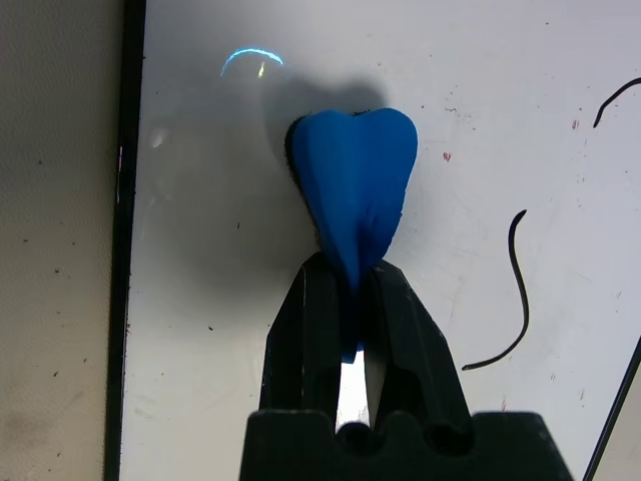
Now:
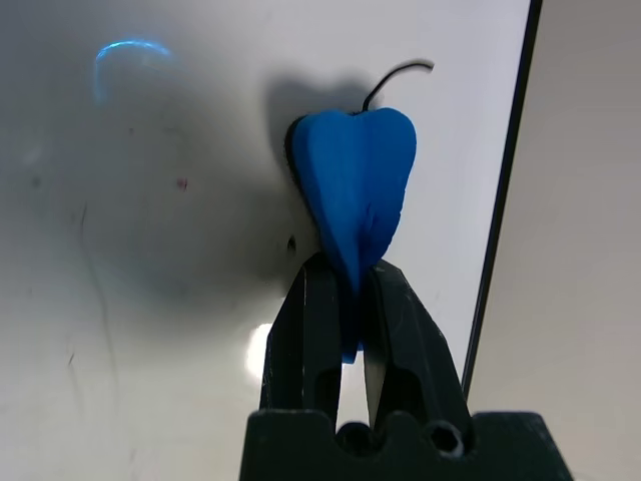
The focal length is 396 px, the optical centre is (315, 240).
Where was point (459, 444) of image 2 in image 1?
on the gripper
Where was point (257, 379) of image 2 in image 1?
hidden
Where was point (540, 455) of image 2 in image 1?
on the gripper
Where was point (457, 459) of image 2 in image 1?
on the gripper
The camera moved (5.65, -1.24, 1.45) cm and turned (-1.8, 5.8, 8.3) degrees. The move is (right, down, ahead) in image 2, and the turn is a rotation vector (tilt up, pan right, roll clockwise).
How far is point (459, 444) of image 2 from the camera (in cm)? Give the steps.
Same point in image 1: it moves with the camera, so can't triangulate
Estimated depth ≈ 6.2 cm
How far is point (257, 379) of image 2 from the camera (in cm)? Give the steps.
Same point in image 1: hidden, so can't triangulate
Estimated depth ≈ 14.4 cm
